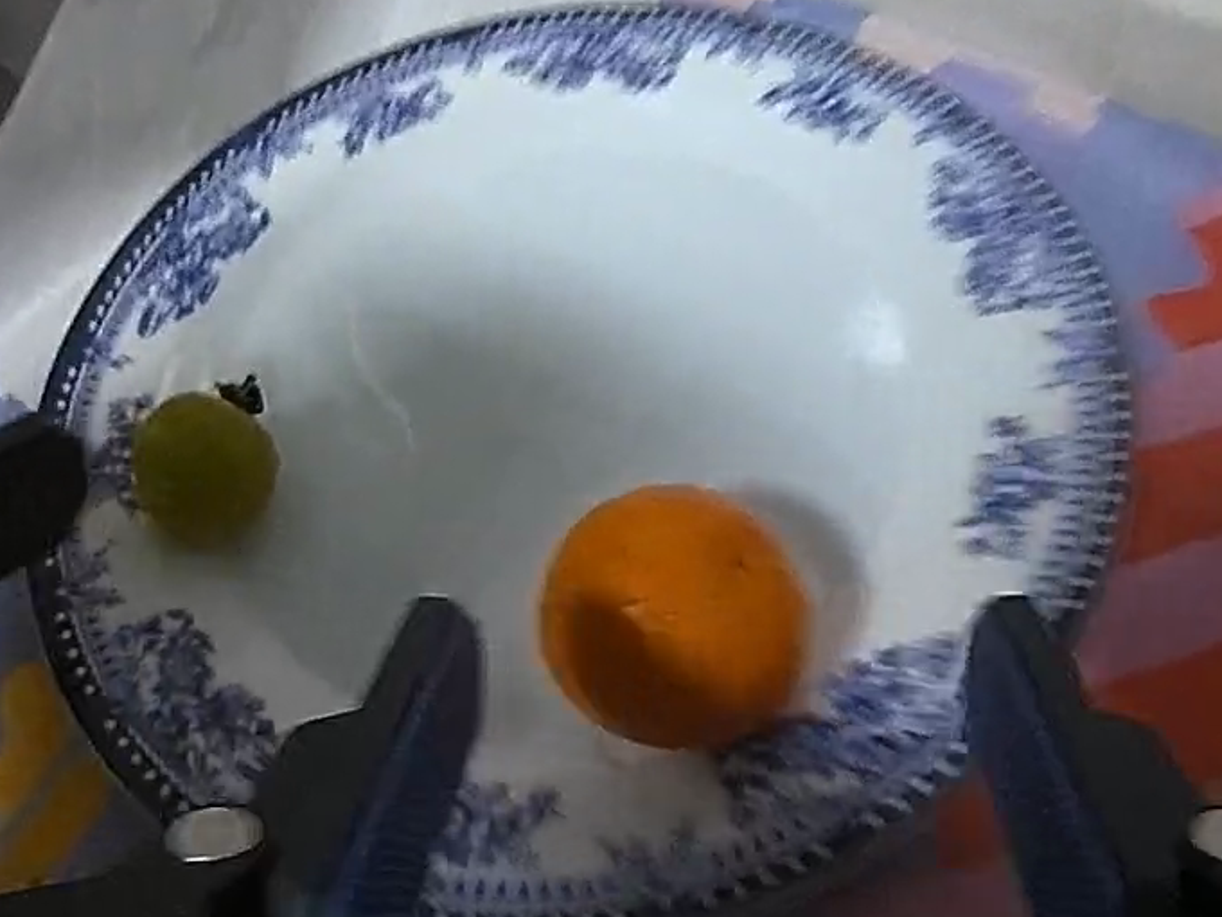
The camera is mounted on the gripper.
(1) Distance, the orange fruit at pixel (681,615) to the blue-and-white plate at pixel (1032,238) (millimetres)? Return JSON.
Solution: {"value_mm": 117}
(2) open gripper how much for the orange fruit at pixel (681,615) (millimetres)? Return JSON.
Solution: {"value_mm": 40}
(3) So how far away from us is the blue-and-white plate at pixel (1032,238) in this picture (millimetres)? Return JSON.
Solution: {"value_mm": 224}
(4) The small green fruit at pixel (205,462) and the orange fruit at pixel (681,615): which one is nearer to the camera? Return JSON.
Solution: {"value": "orange fruit"}
